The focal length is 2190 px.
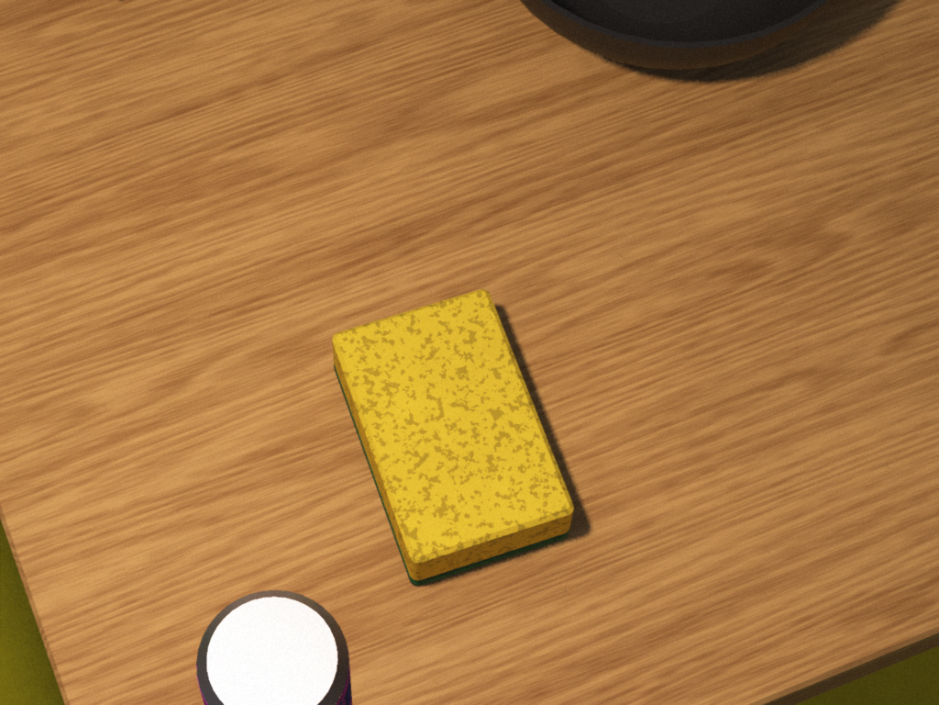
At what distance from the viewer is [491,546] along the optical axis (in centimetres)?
89.7

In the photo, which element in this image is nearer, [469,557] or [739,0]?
[469,557]

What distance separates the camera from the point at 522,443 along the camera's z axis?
0.905 m

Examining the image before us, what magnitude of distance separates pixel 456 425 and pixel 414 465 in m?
0.025

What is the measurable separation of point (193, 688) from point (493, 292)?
0.719 feet

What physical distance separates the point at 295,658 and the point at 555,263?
0.280m

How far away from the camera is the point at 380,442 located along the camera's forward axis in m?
0.904

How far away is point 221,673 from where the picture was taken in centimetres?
75.5

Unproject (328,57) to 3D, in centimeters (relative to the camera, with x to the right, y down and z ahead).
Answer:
(-6.5, -13.7, 101.9)

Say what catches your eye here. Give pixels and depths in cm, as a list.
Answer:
- sponge [451,437]: 90.6 cm

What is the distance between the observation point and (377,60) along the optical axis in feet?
3.343

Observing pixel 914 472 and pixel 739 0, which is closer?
pixel 914 472

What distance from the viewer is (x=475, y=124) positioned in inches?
39.60

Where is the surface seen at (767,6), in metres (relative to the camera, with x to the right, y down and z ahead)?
(0.139, -0.161, 1.023)

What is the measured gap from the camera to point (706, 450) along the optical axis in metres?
0.941

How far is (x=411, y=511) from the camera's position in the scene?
89.1 centimetres

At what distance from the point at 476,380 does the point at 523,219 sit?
10.1cm
